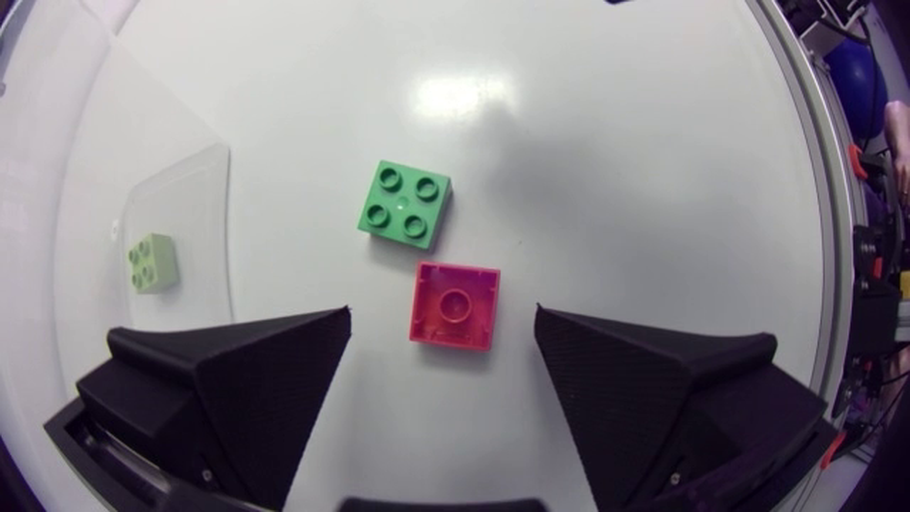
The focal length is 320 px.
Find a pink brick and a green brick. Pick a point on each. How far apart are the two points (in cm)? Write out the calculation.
Pink brick: at (455, 302), depth ≈ 12.4 cm
Green brick: at (405, 202), depth ≈ 13.1 cm
Offset in the image plane ≈ 4.4 cm
Depth offset = 13.1 - 12.4 = 0.7 cm
Total distance = √(offset in the image plane² + depth offset²) = √(4.4² + 0.7²) = 4.5 cm
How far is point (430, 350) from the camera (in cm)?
14.0
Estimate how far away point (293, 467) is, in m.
0.07
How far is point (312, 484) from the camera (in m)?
0.13
